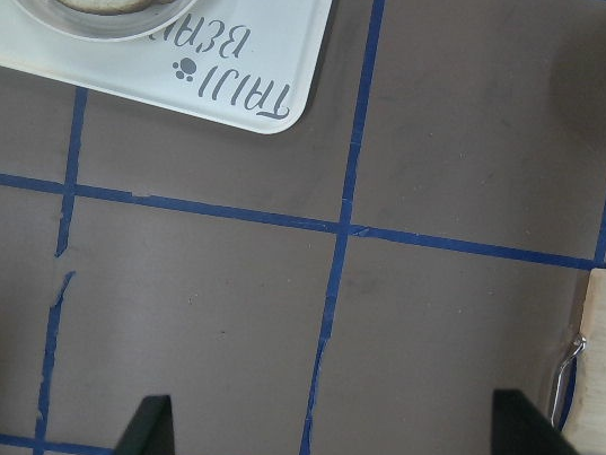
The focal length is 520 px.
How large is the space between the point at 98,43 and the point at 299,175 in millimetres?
206

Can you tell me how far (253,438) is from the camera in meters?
0.489

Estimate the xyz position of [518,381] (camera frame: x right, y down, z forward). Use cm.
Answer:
(20.0, 14.2, 49.5)

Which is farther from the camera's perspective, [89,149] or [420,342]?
[420,342]

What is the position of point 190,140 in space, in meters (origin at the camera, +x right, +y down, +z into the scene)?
(-0.098, -0.076, 0.454)

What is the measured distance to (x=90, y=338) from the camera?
46.8cm

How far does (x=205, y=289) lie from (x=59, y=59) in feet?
0.771

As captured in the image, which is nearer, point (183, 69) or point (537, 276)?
point (183, 69)

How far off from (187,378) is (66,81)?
282 mm

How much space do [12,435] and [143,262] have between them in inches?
7.98

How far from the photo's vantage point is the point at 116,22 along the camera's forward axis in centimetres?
44.1

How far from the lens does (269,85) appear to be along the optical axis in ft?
1.479

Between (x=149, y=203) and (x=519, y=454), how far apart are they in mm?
384

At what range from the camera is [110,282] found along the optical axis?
0.462m

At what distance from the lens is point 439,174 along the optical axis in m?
0.469

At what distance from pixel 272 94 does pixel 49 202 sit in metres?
0.215

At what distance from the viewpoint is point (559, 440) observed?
119 mm

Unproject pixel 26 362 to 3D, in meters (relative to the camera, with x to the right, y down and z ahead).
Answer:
(-0.248, 0.122, 0.467)

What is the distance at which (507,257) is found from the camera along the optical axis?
481 millimetres

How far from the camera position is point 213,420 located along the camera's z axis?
1.591 feet

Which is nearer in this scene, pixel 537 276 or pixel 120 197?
pixel 120 197
